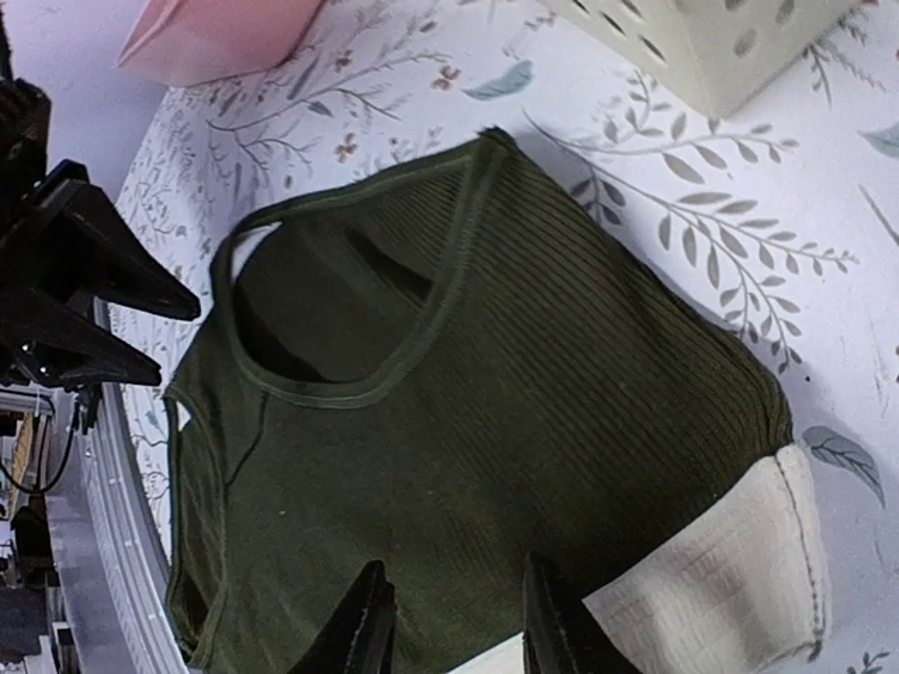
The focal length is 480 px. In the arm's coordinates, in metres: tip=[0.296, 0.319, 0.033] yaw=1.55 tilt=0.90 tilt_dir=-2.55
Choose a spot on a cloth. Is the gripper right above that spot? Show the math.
Cloth: at (441, 385)
Going straight down, the gripper lands at: (509, 559)
Error right in the picture: about -0.018 m
Error up in the picture: about 0.047 m
Picture right, in the arm's axes = (cos(yaw), sin(yaw)) = (cos(1.55), sin(1.55)) = (0.021, 1.000)
Picture up, in the arm's axes = (-sin(yaw), cos(yaw)) = (-1.000, 0.021)
Move = error right * picture right + error up * picture up = -0.018 * (0.021, 1.000) + 0.047 * (-1.000, 0.021) = (-0.047, -0.017) m
Target = tip + move = (0.296, 0.319) + (-0.047, -0.017) = (0.249, 0.302) m
Distance to move = sqrt((-0.047)^2 + (-0.017)^2) = 0.050 m
Lined up (within 0.02 m)? 0.050 >= 0.02, so no
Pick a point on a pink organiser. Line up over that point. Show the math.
Pink organiser: at (186, 42)
Going straight down, the gripper lands at: (509, 559)
Error right in the picture: about -0.174 m
Error up in the picture: about 0.266 m
Picture right, in the arm's axes = (cos(yaw), sin(yaw)) = (cos(1.55), sin(1.55)) = (0.021, 1.000)
Picture up, in the arm's axes = (-sin(yaw), cos(yaw)) = (-1.000, 0.021)
Move = error right * picture right + error up * picture up = -0.174 * (0.021, 1.000) + 0.266 * (-1.000, 0.021) = (-0.270, -0.168) m
Target = tip + move = (0.296, 0.319) + (-0.270, -0.168) = (0.026, 0.151) m
Distance to move = sqrt((-0.270)^2 + (-0.168)^2) = 0.318 m
Lined up before moving (within 0.02 m)? 0.318 >= 0.02, so no
